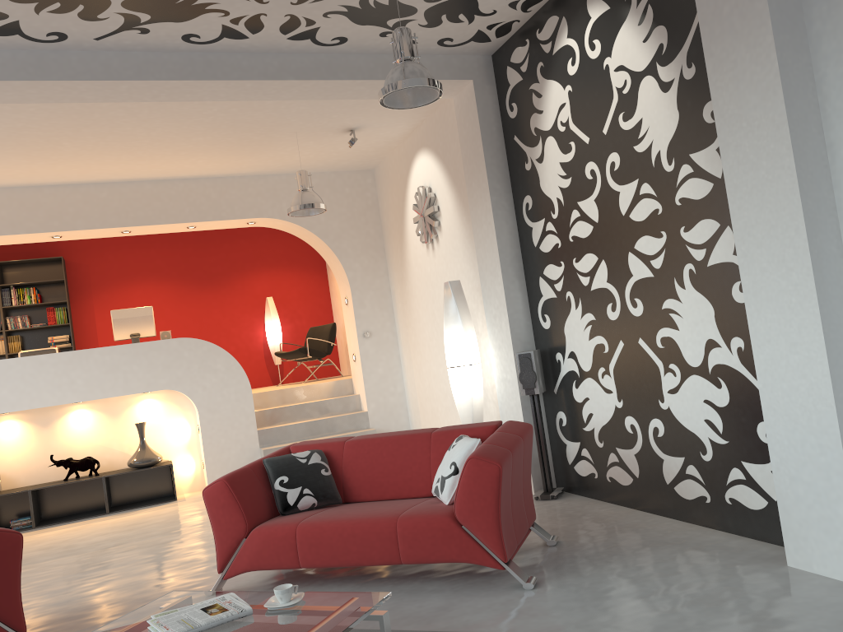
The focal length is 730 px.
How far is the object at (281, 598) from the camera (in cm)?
299.4
